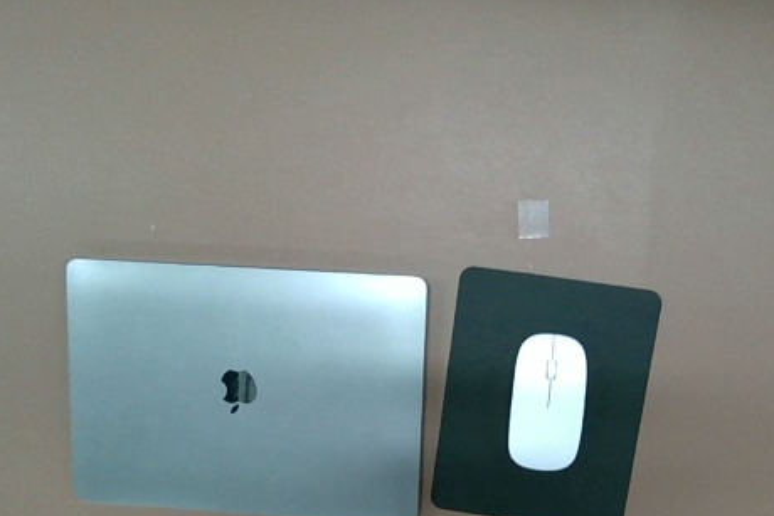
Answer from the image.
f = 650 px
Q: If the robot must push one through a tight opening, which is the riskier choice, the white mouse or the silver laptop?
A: the silver laptop
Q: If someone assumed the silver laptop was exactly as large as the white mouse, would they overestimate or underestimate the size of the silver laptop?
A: underestimate
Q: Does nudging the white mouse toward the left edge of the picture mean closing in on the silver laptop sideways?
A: yes
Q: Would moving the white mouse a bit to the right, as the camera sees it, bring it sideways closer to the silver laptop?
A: no
